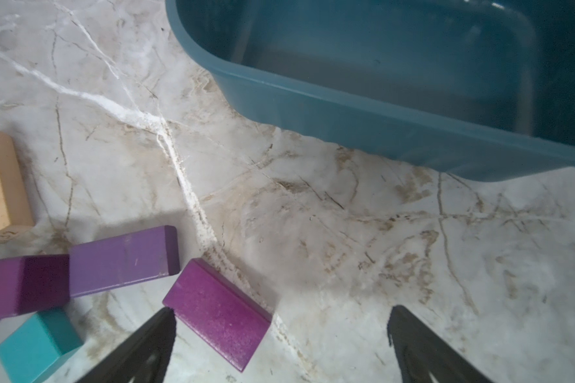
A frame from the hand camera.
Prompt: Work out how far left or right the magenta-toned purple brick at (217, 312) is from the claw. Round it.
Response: I'd say 4 centimeters left.

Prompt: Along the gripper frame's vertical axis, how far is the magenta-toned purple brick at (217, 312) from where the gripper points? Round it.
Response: Move the gripper 3 centimeters down.

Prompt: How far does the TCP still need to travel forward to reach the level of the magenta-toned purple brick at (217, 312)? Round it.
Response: 2 centimeters forward.

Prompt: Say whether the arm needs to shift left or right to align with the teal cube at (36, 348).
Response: Looks like left.

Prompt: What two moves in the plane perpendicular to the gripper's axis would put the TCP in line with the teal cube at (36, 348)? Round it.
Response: The gripper should go 14 centimeters left and 4 centimeters down.

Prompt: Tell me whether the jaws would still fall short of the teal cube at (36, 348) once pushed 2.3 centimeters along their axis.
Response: no

